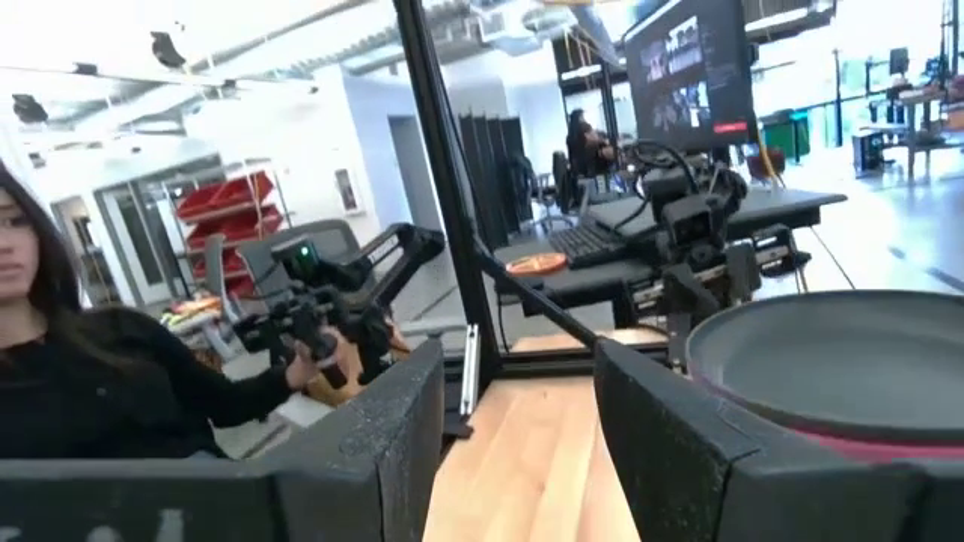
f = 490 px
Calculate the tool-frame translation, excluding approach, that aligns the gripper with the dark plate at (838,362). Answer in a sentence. To line the gripper up with the dark plate, it should move 24.6 centimetres right and 12.3 centimetres down.
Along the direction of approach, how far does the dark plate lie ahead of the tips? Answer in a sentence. The forward offset of the dark plate from the gripper's fingertips along the approach axis is 20.4 centimetres.
